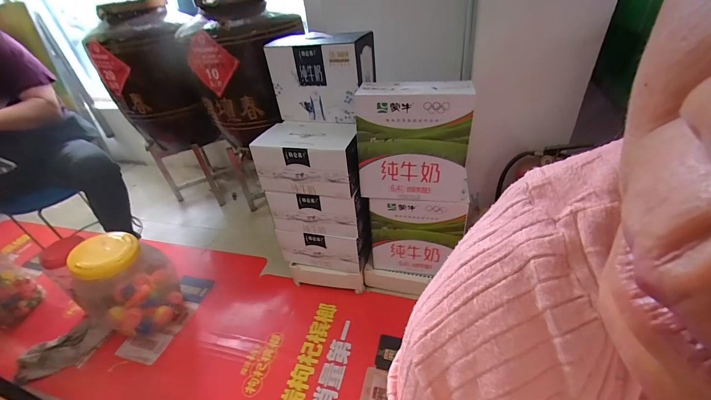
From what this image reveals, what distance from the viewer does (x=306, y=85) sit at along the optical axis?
0.865 meters

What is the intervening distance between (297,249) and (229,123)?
0.525 m

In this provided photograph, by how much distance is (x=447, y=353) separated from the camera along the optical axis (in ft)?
0.608

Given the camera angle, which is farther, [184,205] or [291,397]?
[184,205]

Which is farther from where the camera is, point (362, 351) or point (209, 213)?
point (209, 213)

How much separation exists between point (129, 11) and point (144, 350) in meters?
1.276

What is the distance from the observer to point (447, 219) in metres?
0.855

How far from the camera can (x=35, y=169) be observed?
103.4 cm

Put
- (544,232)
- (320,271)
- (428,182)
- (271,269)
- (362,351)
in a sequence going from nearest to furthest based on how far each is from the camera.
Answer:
(544,232) → (428,182) → (362,351) → (320,271) → (271,269)

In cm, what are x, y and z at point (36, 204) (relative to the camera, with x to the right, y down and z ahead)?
(-116.2, 1.5, 112.3)

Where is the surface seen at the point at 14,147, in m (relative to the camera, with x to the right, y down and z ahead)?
(-1.068, -0.163, 0.966)

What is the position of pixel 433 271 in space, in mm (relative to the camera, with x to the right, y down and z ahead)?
(248, 225, 974)

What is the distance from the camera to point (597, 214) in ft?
0.481

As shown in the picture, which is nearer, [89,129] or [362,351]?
[362,351]

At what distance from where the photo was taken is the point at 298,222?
954 mm

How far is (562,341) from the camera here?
0.138 m

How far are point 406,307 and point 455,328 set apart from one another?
85.5cm

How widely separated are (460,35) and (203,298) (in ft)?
4.072

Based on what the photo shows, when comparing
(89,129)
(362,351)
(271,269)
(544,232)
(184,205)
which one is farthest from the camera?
(184,205)

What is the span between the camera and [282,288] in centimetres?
111.6

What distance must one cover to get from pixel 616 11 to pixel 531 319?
35.11 inches

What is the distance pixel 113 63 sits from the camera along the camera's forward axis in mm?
1083

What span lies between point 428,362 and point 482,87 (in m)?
0.600
